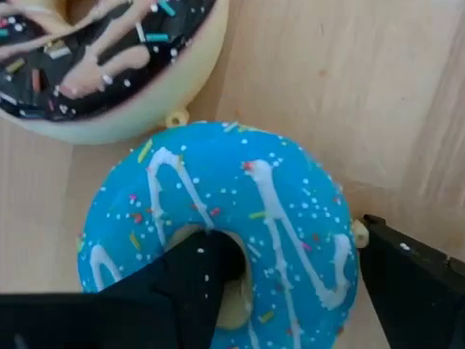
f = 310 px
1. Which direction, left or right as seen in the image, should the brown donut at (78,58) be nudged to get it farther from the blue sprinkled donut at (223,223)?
Left.
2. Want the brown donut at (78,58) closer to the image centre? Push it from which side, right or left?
Left.
